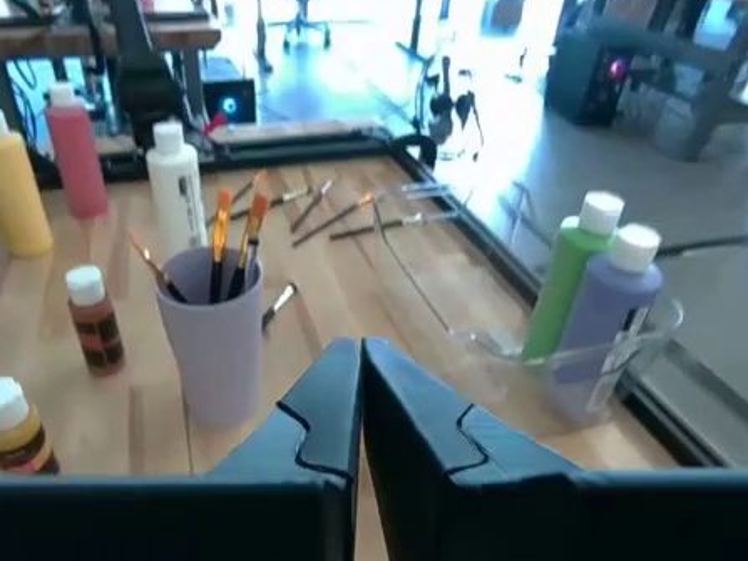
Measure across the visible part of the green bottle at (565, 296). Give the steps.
Actual size: about 13.8 cm
Opposite edges: (546, 355), (600, 191)
Size in the image = sqrt((600 - 546)^2 + (355 - 191)^2) = 173 px
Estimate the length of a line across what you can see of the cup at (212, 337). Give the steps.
Actual size: about 6.7 cm
Opposite edges: (168, 337), (261, 337)
Size in the image = 261 - 168 = 93 px
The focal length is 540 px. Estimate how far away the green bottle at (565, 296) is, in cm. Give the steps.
Depth = focal length * actual size / size in the image = 540 * 13.8 / 173 = 43.1 cm
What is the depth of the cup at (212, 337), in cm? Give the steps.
Depth = focal length * actual size / size in the image = 540 * 6.7 / 93 = 38.9 cm
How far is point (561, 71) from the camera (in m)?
3.41
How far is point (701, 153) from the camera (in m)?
3.03
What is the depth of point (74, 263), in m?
0.61
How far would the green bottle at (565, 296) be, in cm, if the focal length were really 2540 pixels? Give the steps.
Depth = focal length * actual size / size in the image = 2540 * 13.8 / 173 = 202.6 cm
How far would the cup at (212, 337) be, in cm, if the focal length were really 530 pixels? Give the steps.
Depth = focal length * actual size / size in the image = 530 * 6.7 / 93 = 38.2 cm
